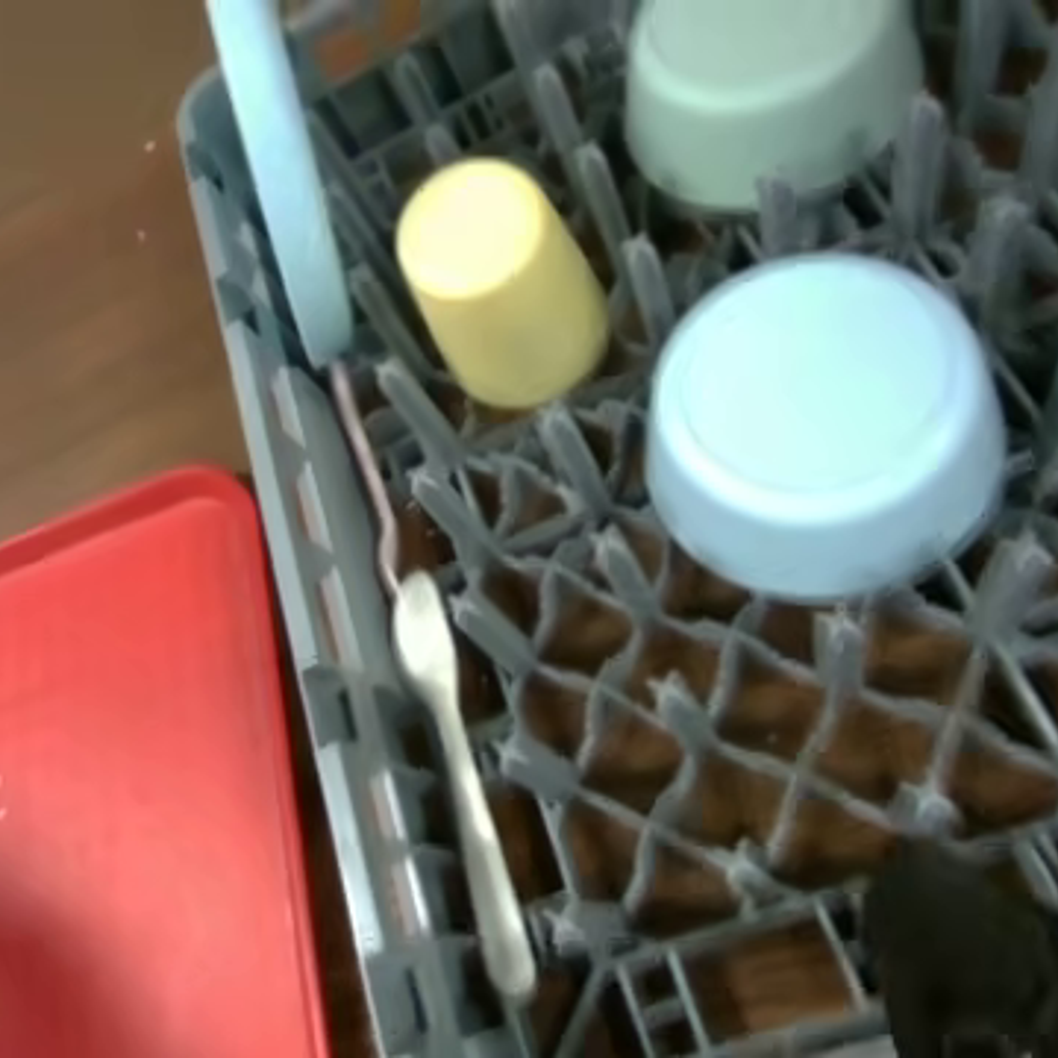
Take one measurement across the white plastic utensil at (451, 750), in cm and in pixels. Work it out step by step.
Real size: about 15.8 cm
Edges: (408, 578), (515, 1003)
Size in pixels = sqrt((515 - 408)^2 + (1003 - 578)^2) = 438 px
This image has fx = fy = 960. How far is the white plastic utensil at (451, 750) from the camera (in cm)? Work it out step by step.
Depth = focal length * real size / size in pixels = 960 * 15.8 / 438 = 34.6 cm
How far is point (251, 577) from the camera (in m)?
0.47
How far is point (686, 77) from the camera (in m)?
0.37
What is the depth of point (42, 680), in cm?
50.1
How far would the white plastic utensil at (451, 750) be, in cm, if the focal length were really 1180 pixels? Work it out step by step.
Depth = focal length * real size / size in pixels = 1180 * 15.8 / 438 = 42.6 cm
